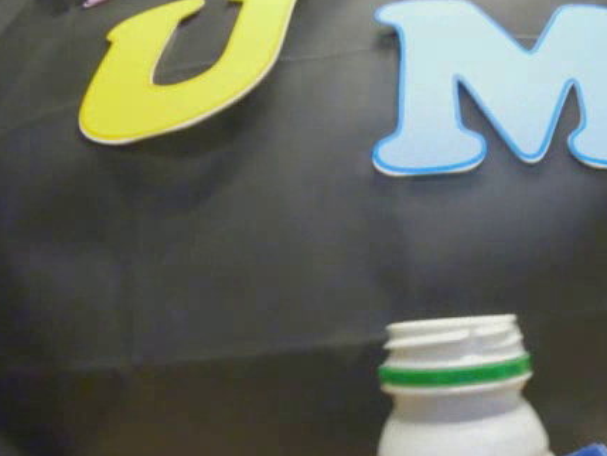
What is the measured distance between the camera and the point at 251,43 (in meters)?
0.562

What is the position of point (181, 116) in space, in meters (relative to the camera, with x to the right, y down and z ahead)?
(-0.165, -0.161, 0.553)

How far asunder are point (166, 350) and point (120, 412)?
0.123 metres

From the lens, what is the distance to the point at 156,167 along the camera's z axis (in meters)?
0.557

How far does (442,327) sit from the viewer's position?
9.9 cm

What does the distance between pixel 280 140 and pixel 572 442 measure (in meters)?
0.509

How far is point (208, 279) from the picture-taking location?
1.659ft

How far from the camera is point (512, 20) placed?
0.507m

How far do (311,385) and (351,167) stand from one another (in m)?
0.261

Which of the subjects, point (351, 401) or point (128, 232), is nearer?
point (351, 401)

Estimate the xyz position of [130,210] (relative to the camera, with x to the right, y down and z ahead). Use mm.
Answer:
(-224, -37, 553)

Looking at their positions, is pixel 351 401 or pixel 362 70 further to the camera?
pixel 362 70

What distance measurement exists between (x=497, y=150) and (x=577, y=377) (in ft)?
0.975

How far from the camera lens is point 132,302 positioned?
52.8cm

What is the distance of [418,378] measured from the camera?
0.095m

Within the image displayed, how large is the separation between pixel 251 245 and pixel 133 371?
22.5 cm

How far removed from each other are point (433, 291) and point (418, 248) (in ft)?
0.170

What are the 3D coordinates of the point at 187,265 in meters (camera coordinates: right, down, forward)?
(-0.135, 0.040, 0.516)

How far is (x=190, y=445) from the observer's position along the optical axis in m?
0.481

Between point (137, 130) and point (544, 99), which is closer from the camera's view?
point (544, 99)

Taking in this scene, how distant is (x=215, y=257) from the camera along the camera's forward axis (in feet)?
1.670
